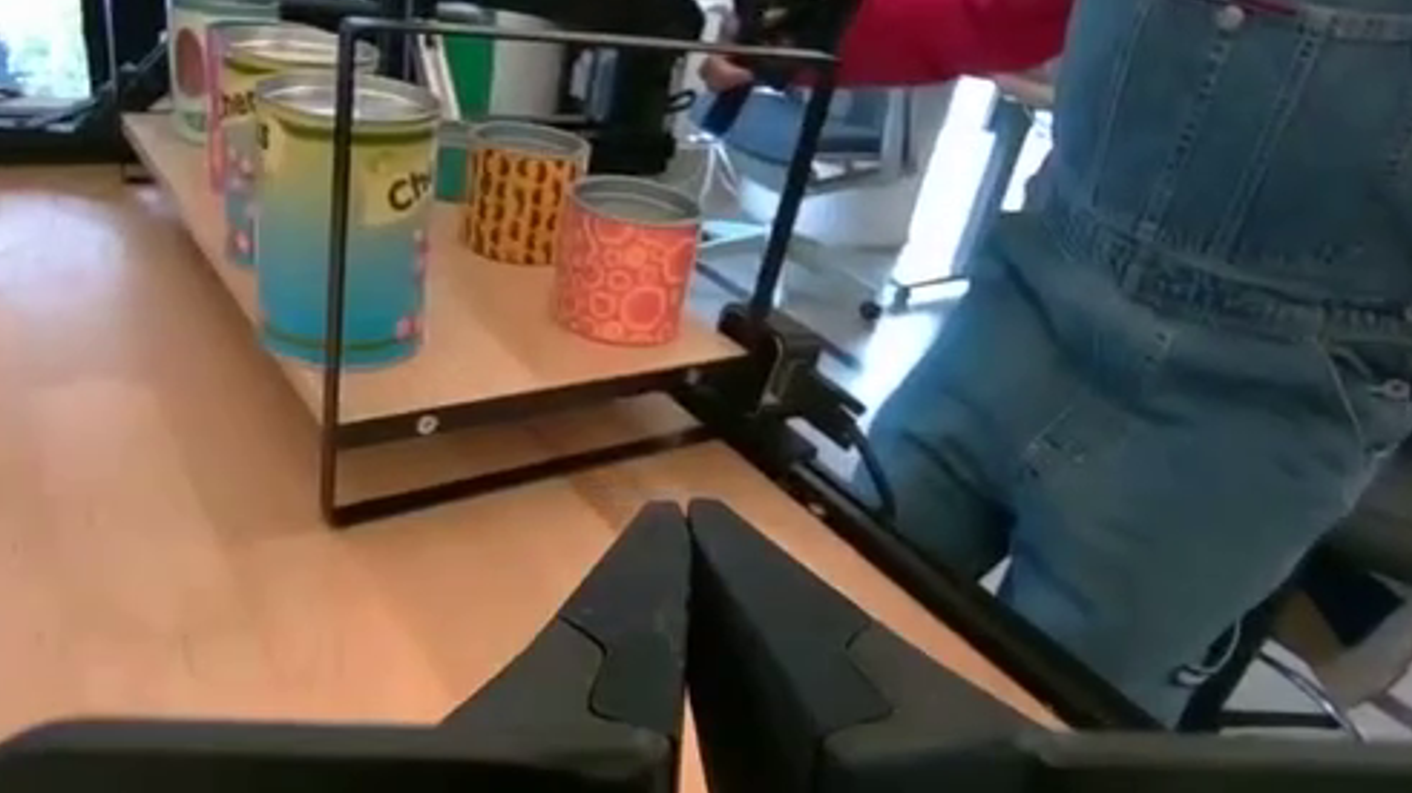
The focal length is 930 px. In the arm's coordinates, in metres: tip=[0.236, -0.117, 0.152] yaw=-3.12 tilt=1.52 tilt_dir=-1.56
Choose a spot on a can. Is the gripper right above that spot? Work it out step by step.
Can: at (628, 239)
Spot straight below the gripper: below the image
Gap right in the image ≈ 0.013 m
Gap up in the image ≈ 0.299 m
Image right, in the arm's axes = (cos(yaw), sin(yaw)) = (cos(-3.12), sin(-3.12)) = (-1.000, -0.022)
Image up, in the arm's axes = (-sin(yaw), cos(yaw)) = (0.022, -1.000)
Move = gap right * image right + gap up * image up = 0.013 * (-1.000, -0.022) + 0.299 * (0.022, -1.000) = (-0.006, -0.299) m
Target = tip + move = (0.236, -0.117) + (-0.006, -0.299) = (0.230, -0.416) m
Distance to move = sqrt((-0.006)^2 + (-0.299)^2) = 0.299 m
Lined up (within 0.02 m)? 0.299 >= 0.02, so no
